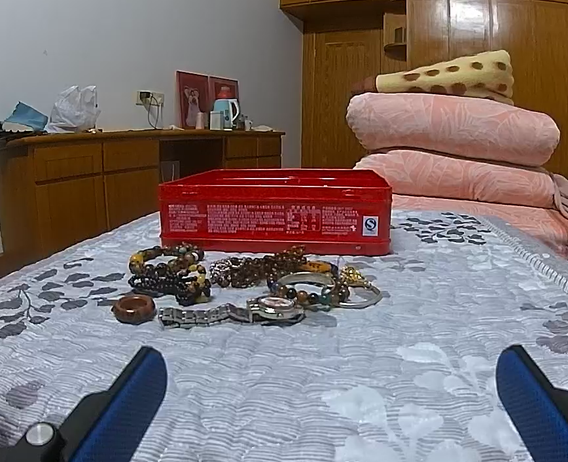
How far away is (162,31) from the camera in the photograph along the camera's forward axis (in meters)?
2.462

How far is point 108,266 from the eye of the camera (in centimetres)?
36.2

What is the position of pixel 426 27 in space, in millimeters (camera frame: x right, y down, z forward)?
(1221, -1833, 3106)

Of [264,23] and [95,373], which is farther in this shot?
[264,23]

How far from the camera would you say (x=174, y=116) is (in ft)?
8.909

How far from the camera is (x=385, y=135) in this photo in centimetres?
115.5

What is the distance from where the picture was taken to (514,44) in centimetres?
277.9

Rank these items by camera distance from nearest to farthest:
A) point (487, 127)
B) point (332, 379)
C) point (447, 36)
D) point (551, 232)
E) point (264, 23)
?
1. point (332, 379)
2. point (551, 232)
3. point (487, 127)
4. point (447, 36)
5. point (264, 23)

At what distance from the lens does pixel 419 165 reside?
1108 millimetres

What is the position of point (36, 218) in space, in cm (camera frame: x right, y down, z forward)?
(-103.9, -5.5, 145.5)

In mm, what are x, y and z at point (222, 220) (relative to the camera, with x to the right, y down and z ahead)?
(-63, -11, 406)

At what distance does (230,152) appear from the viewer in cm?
260.5

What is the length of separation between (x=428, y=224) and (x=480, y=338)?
338 mm

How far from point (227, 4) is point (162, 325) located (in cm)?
341.0

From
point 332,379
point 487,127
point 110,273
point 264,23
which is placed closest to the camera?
point 332,379

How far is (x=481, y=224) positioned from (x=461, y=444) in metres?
0.464

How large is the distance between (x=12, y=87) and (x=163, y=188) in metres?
1.865

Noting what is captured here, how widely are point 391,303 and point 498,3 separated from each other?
3.667 m

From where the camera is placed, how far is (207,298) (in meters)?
0.283

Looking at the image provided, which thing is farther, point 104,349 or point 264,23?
point 264,23

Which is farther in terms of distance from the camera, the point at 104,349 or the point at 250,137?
the point at 250,137

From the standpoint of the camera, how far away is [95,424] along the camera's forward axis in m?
0.074

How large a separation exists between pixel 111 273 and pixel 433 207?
0.864 meters
